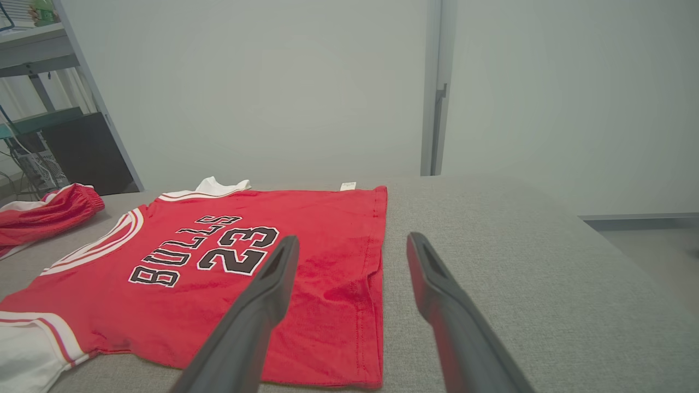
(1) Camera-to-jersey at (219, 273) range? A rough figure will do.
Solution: 12 inches
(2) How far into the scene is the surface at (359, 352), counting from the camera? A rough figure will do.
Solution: 9 inches
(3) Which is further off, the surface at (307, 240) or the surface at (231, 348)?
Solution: the surface at (307, 240)
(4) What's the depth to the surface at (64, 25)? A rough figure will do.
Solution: 27 inches
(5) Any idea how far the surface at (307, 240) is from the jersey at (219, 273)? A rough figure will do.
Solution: 4 inches
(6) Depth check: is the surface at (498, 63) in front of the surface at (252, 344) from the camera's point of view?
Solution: no
